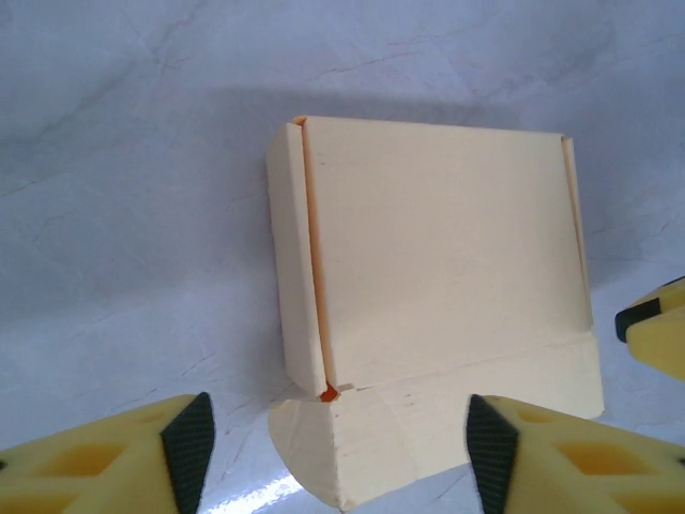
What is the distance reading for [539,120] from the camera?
0.876 ft

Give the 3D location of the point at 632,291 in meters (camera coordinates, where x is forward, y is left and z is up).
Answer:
(0.294, -0.209, -0.024)

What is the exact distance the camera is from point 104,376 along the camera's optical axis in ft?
0.526

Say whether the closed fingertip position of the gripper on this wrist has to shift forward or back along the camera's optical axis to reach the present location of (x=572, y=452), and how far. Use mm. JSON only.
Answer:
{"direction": "back", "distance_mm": 24}

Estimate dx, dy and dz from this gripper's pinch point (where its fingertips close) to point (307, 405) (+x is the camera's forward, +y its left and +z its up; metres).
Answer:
(0.066, 0.012, -0.020)

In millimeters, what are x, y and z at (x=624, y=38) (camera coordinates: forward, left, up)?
(309, -214, 164)

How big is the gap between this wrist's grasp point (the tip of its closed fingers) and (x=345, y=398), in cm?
6.0

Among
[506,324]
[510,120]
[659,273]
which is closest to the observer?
[506,324]

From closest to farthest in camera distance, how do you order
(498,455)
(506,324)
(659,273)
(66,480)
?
1. (66,480)
2. (498,455)
3. (506,324)
4. (659,273)

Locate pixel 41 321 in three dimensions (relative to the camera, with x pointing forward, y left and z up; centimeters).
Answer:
(15.3, 10.9, -2.3)

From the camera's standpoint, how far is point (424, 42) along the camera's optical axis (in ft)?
0.766

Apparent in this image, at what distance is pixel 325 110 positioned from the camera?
20.6 cm

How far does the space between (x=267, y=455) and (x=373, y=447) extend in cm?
5.6

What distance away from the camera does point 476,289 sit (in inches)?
7.01

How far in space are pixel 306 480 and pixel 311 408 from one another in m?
0.031

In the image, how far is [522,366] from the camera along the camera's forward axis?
184 mm

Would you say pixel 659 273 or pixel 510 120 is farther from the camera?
pixel 659 273

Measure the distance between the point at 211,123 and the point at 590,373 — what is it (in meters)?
0.211

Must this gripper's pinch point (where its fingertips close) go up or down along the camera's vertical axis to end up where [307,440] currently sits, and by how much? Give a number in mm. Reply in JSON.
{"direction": "down", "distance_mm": 35}

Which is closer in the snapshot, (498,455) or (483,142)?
(498,455)

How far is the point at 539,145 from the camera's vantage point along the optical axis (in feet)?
0.665

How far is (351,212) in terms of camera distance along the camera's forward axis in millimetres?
159

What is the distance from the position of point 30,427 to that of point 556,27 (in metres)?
0.361

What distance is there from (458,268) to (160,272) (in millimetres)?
123

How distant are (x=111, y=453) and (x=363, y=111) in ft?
0.617

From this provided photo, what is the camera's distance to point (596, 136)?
0.289 m

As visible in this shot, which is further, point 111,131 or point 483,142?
point 483,142
